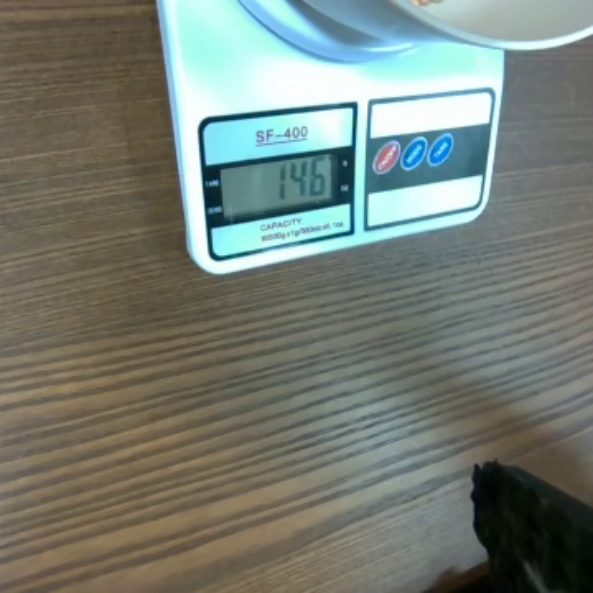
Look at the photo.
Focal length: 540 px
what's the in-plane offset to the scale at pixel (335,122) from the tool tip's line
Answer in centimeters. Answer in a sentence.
The lateral and vertical move bringing the gripper in line with the scale at pixel (335,122) is 3.9 centimeters right and 4.0 centimeters up.
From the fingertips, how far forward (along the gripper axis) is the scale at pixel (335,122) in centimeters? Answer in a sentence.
For the fingertips to be even with the scale at pixel (335,122), the arm must advance 15.2 centimeters.
